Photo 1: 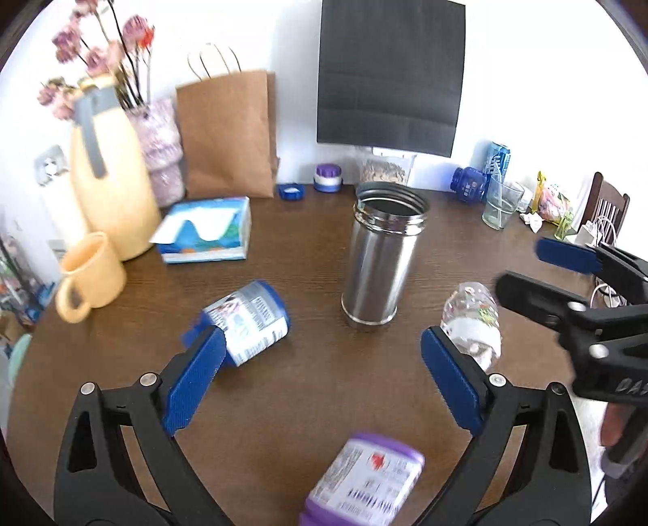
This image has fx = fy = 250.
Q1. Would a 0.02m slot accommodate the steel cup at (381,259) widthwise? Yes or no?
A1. no

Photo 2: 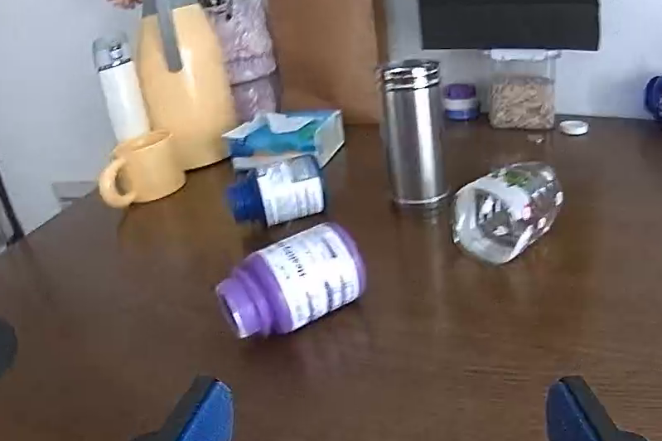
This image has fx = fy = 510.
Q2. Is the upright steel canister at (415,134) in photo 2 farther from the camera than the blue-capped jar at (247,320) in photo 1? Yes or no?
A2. yes

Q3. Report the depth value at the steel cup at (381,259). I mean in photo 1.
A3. 0.21m

